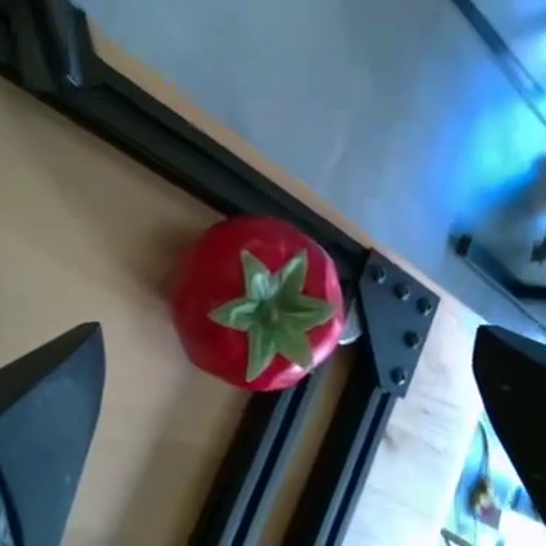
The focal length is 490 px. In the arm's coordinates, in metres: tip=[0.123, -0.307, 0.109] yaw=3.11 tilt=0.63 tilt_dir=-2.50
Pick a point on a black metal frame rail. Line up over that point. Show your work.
Black metal frame rail: at (25, 35)
Going straight down, the gripper lands at: (132, 316)
Gap right in the image: about -0.048 m
Gap up in the image: about 0.102 m
Image right, in the arm's axes = (cos(yaw), sin(yaw)) = (cos(3.11), sin(3.11)) = (-1.000, 0.032)
Image up, in the arm's axes = (-sin(yaw), cos(yaw)) = (-0.032, -1.000)
Move = gap right * image right + gap up * image up = -0.048 * (-1.000, 0.032) + 0.102 * (-0.032, -1.000) = (0.045, -0.104) m
New position = tip + move = (0.123, -0.307) + (0.045, -0.104) = (0.168, -0.411) m
Distance to move = sqrt(0.045^2 + (-0.104)^2) = 0.113 m
Lined up before the move (within 0.02 m)? 0.113 >= 0.02, so no
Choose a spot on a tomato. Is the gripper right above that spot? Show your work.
Tomato: at (257, 294)
Going straight down, the gripper lands at: (132, 316)
Gap right in the image: about 0.028 m
Gap up in the image: about 0.012 m
Image right, in the arm's axes = (cos(yaw), sin(yaw)) = (cos(3.11), sin(3.11)) = (-1.000, 0.032)
Image up, in the arm's axes = (-sin(yaw), cos(yaw)) = (-0.032, -1.000)
Move = gap right * image right + gap up * image up = 0.028 * (-1.000, 0.032) + 0.012 * (-0.032, -1.000) = (-0.028, -0.011) m
New position = tip + move = (0.123, -0.307) + (-0.028, -0.011) = (0.095, -0.318) m
Distance to move = sqrt((-0.028)^2 + (-0.011)^2) = 0.030 m
Lined up (within 0.02 m)? 0.030 >= 0.02, so no
